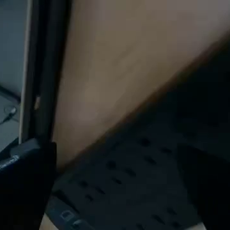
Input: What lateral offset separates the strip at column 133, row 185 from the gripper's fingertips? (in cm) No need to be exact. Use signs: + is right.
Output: +2
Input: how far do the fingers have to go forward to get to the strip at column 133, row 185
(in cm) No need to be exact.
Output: 4
